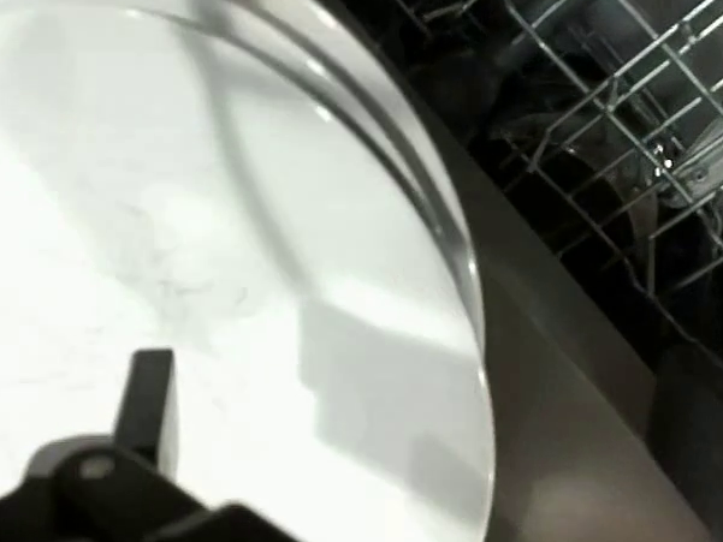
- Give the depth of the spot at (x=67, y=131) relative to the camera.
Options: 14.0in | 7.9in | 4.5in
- 7.9in
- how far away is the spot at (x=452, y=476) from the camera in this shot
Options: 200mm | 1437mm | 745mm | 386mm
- 200mm
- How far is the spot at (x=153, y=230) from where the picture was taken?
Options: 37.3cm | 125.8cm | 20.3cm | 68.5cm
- 20.3cm
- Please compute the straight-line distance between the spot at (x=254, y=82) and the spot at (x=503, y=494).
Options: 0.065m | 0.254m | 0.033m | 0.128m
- 0.128m
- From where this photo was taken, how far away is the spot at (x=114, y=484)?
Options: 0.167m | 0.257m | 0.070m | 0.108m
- 0.108m
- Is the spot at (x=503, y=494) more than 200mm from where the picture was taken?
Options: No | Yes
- Yes
